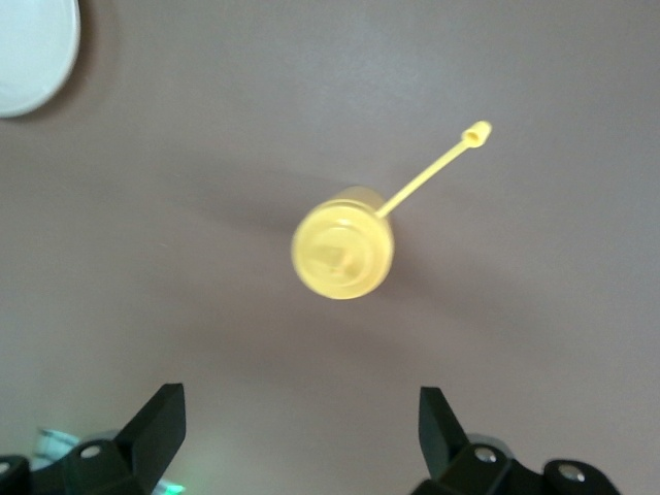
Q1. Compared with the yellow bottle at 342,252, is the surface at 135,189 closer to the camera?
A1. No

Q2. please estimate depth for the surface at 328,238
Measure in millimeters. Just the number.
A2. 243

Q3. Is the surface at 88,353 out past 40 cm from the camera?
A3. Yes

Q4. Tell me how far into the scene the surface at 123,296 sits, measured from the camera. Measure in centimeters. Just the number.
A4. 47.0

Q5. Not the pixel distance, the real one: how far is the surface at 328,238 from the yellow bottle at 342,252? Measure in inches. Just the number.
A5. 0.5

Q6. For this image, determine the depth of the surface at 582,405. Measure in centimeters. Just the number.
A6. 43.1

